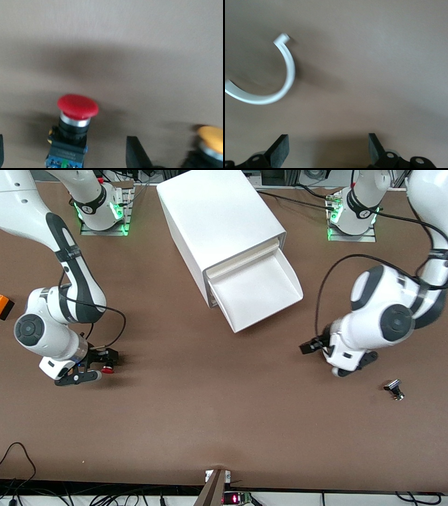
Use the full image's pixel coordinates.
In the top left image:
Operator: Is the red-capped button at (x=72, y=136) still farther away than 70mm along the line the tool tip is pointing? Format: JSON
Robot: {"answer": false}
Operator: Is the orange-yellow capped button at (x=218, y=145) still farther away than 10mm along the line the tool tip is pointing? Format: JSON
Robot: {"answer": true}
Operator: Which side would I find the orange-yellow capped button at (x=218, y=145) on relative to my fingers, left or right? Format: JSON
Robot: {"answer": "right"}
